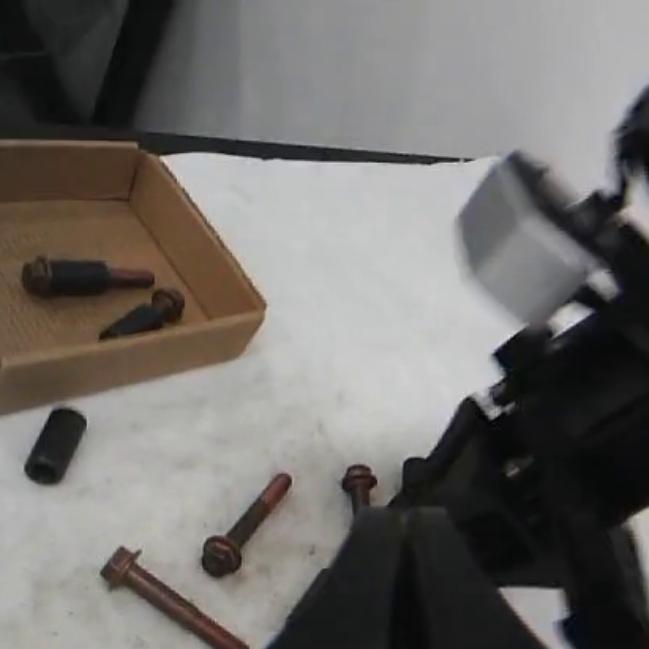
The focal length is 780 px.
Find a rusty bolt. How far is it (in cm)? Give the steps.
Position in the image: (122, 572)
Edge pixels: (109, 560), (247, 645)
Size in pixels = √((247 - 109)² + (645 - 560)²) = 162 px
Physical size ≈ 7.1 cm
Depth = focal length × physical size / size in pixels = 780 × 7.1 / 162 = 34.2 cm
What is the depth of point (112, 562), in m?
0.335
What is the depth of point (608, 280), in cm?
24.3
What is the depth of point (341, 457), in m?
0.461
